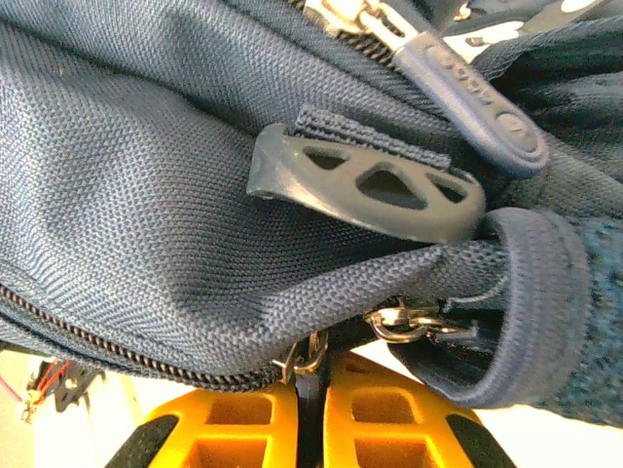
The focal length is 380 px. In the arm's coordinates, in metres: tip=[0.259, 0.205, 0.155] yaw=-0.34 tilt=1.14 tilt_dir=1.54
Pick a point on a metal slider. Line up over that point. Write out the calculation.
Metal slider: pixel (303, 355)
Spot straight below the gripper: (317, 377)
Gap right in the picture ≈ 0.012 m (measured parallel to the ground, though from here the point appears left of the landing spot)
Gap up in the picture ≈ -0.002 m
Picture right, in the arm's axes = (cos(yaw), sin(yaw)) = (cos(-0.34), sin(-0.34)) = (0.943, -0.333)
Picture up, in the arm's axes = (-sin(yaw), cos(yaw)) = (0.333, 0.943)
Move = gap right · picture right + gap up · picture up = 0.012 · (0.943, -0.333) + (-0.002) · (0.333, 0.943) = (0.011, -0.006) m
New position = tip + move = (0.259, 0.205) + (0.011, -0.006) = (0.270, 0.199) m
Distance to move = √(0.011² + (-0.006)²) = 0.013 m
Lined up before moving (within 0.02 m)? 0.013 < 0.02, so yes
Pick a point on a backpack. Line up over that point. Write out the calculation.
Backpack: pixel (146, 195)
Spot straight below the gripper: (317, 377)
Gap right in the picture ≈ 0.009 m (measured parallel to the ground, though from here the point appears left of the landing spot)
Gap up in the picture ≈ 0.015 m
Picture right, in the arm's axes = (cos(yaw), sin(yaw)) = (cos(-0.34), sin(-0.34)) = (0.943, -0.333)
Picture up, in the arm's axes = (-sin(yaw), cos(yaw)) = (0.333, 0.943)
Move = gap right · picture right + gap up · picture up = 0.009 · (0.943, -0.333) + 0.015 · (0.333, 0.943) = (0.013, 0.011) m
New position = tip + move = (0.259, 0.205) + (0.013, 0.011) = (0.272, 0.216) m
Distance to move = √(0.013² + 0.011²) = 0.017 m
Lined up before moving (within 0.02 m)? 0.017 < 0.02, so yes
